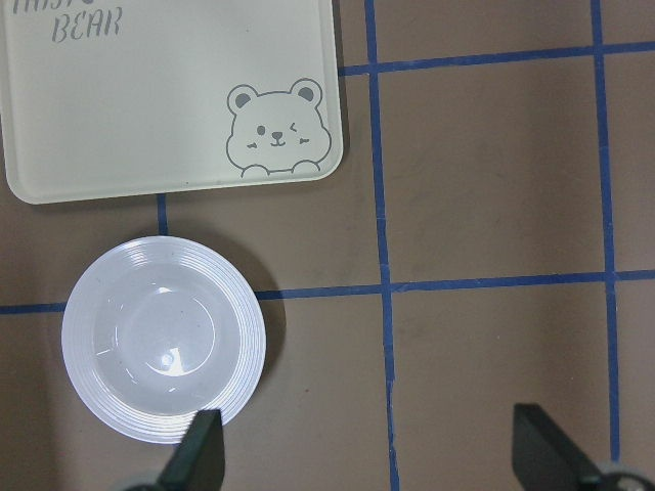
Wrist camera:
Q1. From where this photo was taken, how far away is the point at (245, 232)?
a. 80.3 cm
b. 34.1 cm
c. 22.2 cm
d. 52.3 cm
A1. d

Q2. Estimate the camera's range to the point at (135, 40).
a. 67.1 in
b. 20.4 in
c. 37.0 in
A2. b

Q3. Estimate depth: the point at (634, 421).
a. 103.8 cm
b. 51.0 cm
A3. b

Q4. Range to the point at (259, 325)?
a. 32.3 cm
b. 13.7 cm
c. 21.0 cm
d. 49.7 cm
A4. d

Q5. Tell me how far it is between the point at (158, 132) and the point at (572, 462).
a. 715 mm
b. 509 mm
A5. b

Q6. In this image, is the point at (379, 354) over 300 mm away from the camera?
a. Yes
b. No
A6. a

